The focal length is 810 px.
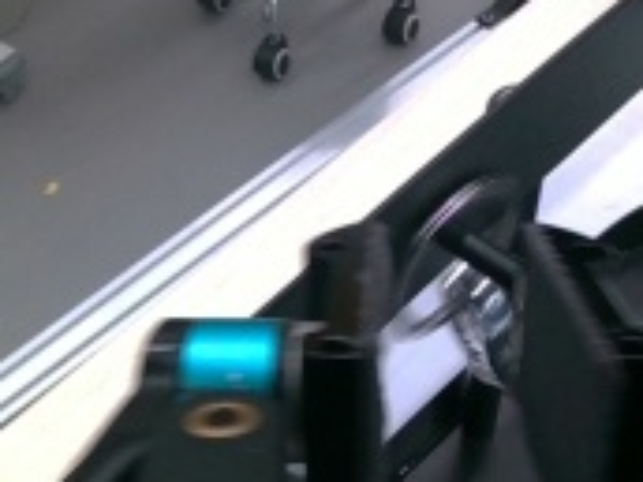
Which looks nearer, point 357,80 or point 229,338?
point 229,338

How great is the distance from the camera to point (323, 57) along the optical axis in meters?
1.342

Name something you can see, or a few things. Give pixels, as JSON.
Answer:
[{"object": "metal ring", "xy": [461, 297]}]

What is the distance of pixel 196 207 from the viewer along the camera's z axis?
1.210 m

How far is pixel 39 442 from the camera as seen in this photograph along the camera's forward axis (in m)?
0.337

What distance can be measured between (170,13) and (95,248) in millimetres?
503

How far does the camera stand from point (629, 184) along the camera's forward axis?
1.108 feet

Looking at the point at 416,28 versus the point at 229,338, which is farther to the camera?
the point at 416,28

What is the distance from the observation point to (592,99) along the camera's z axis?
137mm

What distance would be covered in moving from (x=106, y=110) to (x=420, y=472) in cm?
117.7

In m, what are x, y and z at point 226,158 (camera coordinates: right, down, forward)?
(-0.143, -0.126, 1.255)

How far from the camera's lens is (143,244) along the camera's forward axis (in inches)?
46.71

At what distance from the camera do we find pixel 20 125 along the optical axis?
53.60 inches

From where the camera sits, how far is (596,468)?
0.077m

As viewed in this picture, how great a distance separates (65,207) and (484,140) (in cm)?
121.3

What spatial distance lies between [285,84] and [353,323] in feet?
4.165

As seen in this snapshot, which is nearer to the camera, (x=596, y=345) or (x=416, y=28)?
(x=596, y=345)

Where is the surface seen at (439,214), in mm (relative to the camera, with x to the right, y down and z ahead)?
(16, -3, 105)
